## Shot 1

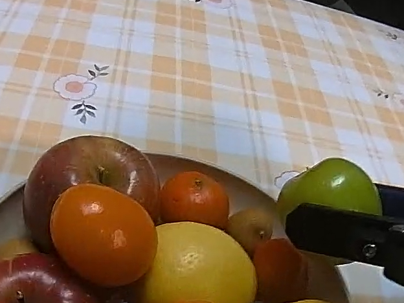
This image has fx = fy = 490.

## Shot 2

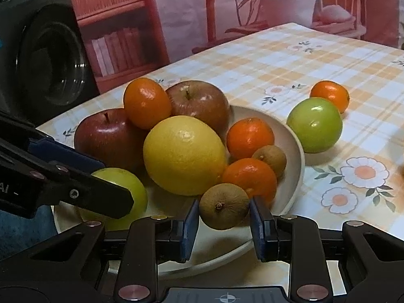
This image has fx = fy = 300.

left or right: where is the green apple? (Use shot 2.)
right

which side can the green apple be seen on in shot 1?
right

